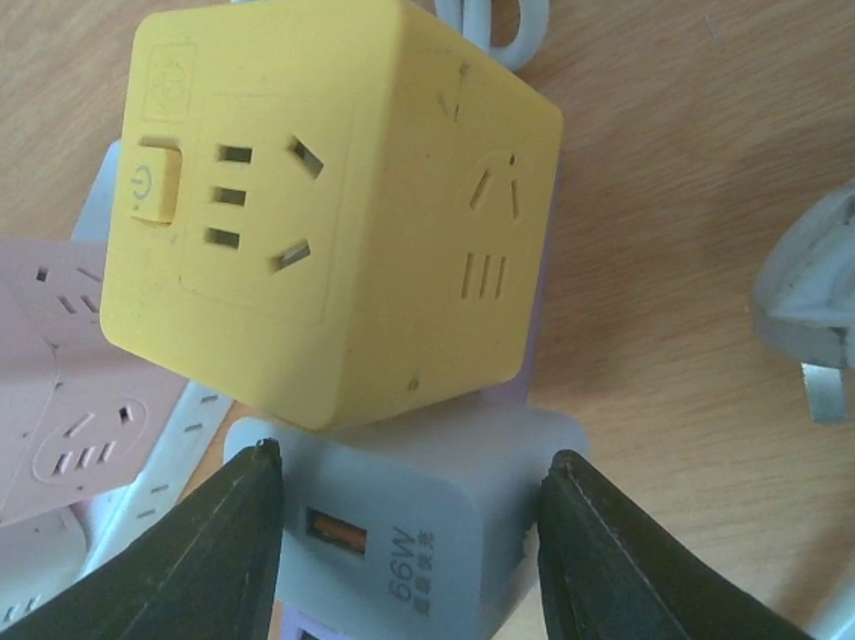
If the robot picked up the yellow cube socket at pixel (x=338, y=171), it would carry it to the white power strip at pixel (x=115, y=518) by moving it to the left in the frame.
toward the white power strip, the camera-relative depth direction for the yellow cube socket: farther
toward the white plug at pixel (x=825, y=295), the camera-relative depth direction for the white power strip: closer
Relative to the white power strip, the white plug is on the right in the image.
